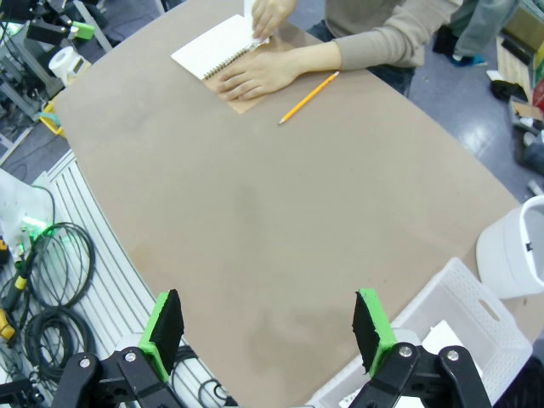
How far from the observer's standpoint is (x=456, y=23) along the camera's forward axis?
153.6 centimetres

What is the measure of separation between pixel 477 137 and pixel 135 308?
185.6cm

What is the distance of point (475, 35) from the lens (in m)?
1.446

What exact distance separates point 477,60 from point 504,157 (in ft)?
2.654

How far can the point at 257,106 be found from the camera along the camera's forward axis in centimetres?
57.8

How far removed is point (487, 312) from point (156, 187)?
597mm

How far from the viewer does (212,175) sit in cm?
53.7

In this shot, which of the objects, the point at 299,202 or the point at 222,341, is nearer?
the point at 222,341

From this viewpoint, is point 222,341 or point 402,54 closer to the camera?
point 222,341

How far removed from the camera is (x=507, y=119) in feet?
4.958

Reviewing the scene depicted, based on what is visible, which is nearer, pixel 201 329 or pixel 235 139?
pixel 201 329

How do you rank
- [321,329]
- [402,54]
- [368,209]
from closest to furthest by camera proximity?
[321,329] < [368,209] < [402,54]

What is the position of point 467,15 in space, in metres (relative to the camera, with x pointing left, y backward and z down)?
(-1.268, -1.413, -1.275)

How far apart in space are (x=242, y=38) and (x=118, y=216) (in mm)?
487

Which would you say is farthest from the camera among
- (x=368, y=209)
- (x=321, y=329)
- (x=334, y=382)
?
(x=368, y=209)

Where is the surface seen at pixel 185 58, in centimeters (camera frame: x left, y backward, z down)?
(20.6, -65.0, -36.5)

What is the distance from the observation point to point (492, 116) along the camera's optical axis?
153.1 centimetres

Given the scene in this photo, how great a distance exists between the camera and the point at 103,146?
23.36 inches

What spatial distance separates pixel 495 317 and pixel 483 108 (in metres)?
1.750

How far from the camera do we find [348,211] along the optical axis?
48.9cm

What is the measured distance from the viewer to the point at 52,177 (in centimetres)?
76.3

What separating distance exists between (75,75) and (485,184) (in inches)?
80.62

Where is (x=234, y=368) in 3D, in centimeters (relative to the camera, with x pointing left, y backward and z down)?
(5.8, -42.4, 23.6)
